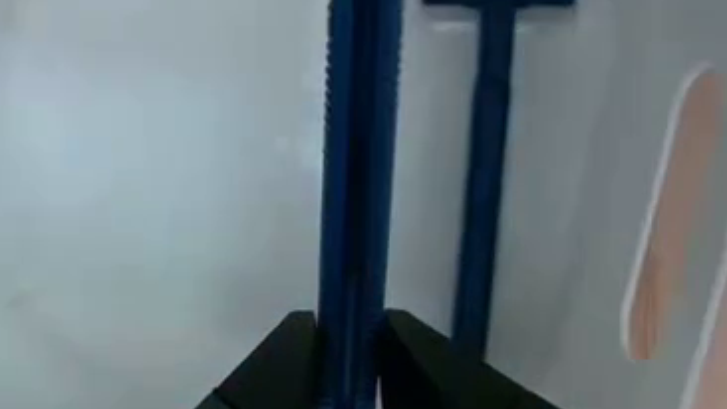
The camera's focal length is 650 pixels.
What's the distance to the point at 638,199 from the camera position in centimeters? It's about 18.7 cm away.
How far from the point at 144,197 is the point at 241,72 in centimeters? About 5.0 cm, straight-line.
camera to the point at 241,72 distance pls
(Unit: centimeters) Depth: 19.3 cm.
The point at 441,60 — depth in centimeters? Around 18.8 cm.
